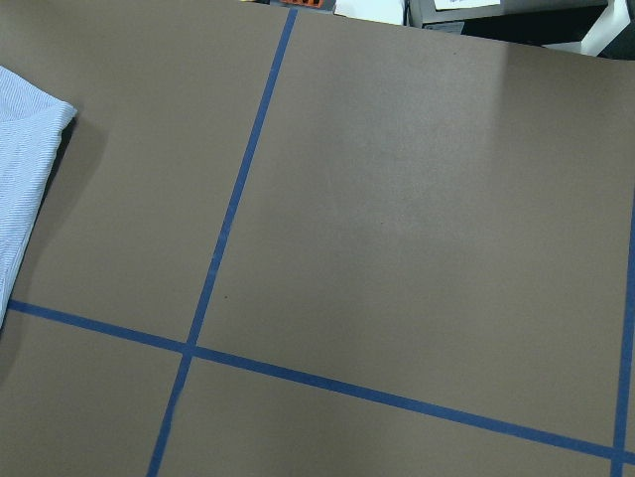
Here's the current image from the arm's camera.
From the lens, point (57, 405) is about 43.9 cm away.
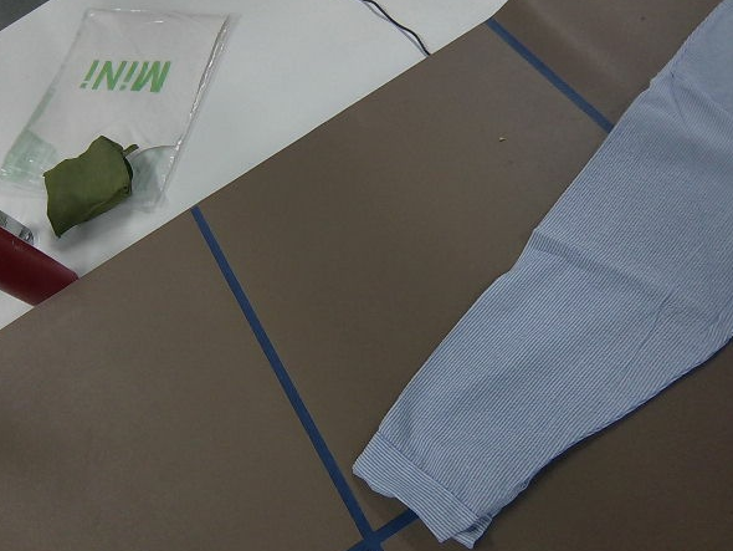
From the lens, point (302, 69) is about 84.8 cm away.
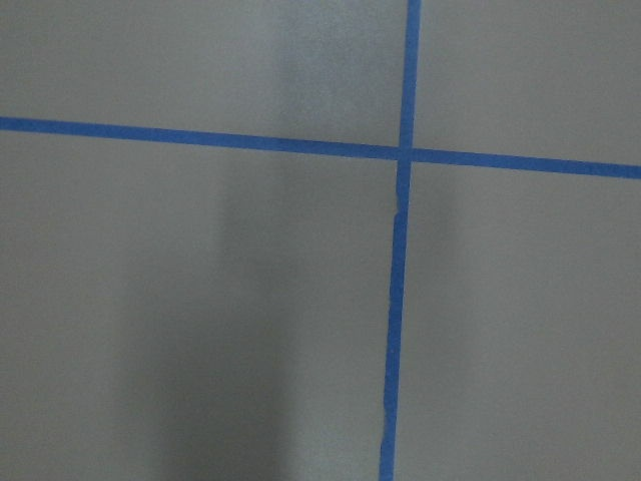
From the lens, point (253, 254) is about 32.9 cm away.
